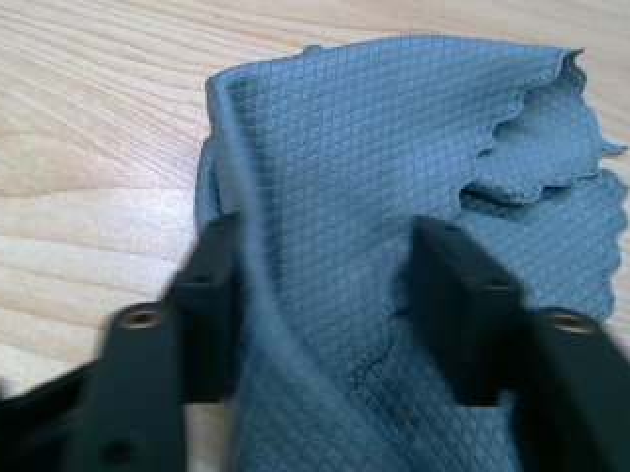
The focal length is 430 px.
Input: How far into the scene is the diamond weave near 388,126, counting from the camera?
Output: 11.4 centimeters
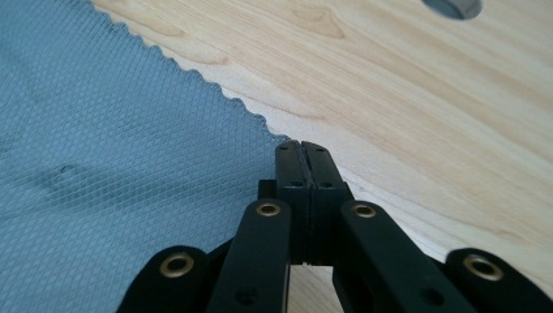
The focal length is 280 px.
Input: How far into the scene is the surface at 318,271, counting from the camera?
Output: 12.3 centimeters
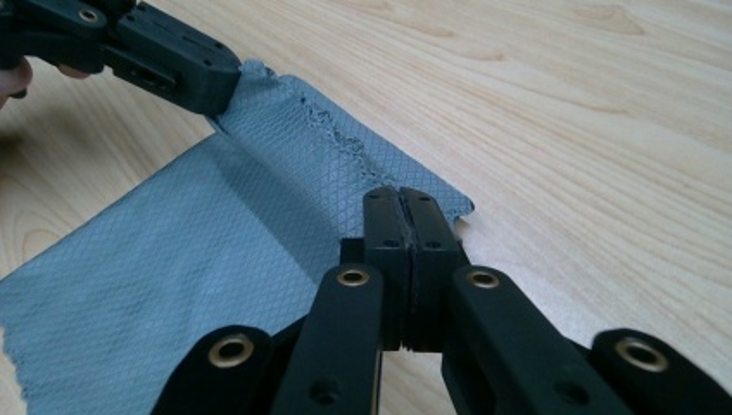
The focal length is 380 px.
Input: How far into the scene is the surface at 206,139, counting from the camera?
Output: 18.2 centimeters
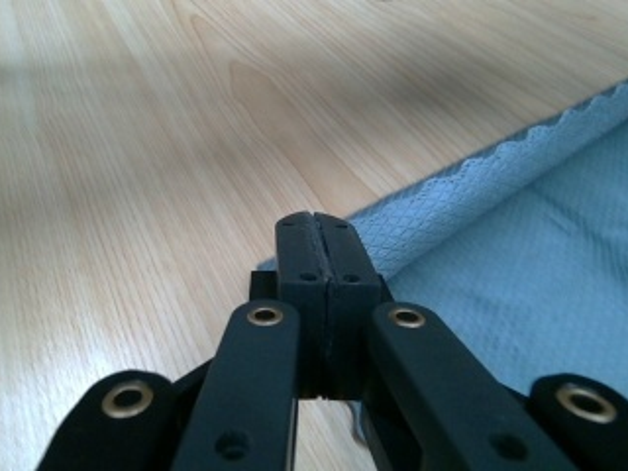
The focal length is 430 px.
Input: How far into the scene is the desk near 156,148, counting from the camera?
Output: 18.5 centimeters
